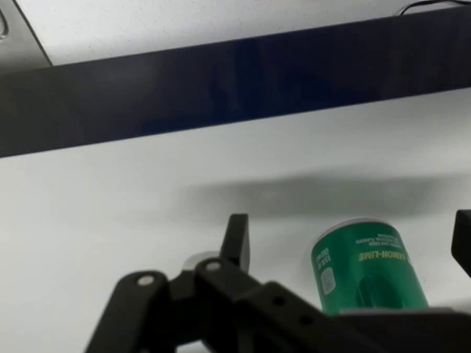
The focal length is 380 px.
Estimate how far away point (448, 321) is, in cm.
9.1
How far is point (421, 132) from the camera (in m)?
0.181
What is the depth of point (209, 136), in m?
0.168
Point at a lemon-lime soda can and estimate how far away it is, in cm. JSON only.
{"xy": [370, 266], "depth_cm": 20.2}
